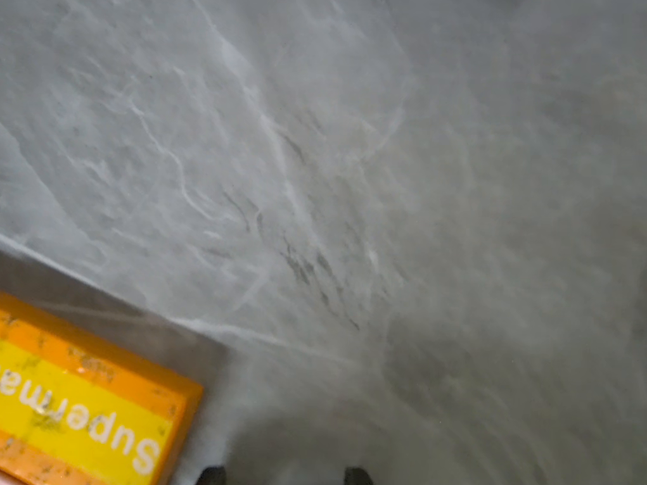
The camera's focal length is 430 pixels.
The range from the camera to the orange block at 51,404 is 8.5 cm.
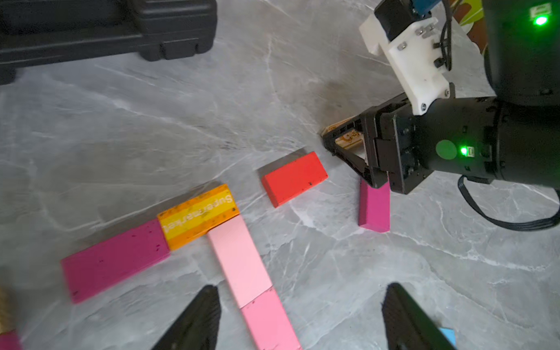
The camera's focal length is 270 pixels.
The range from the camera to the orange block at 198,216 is 23.0 cm.
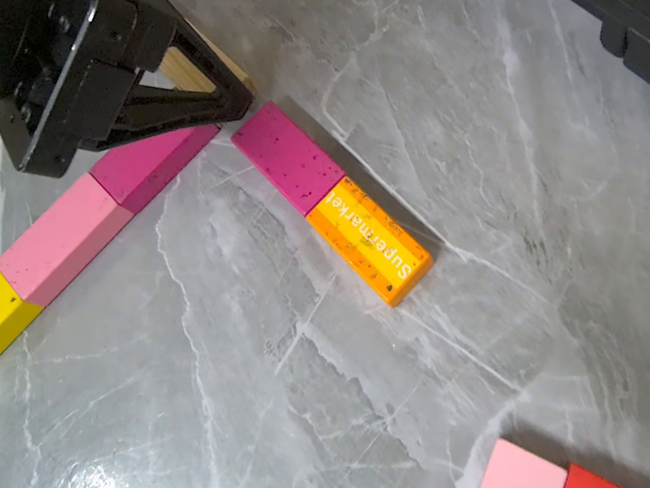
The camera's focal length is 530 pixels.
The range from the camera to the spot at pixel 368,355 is 24.4 cm.
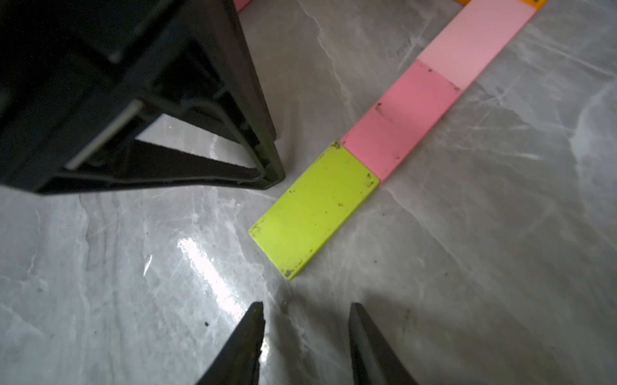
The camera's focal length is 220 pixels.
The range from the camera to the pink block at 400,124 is 10.7 cm.
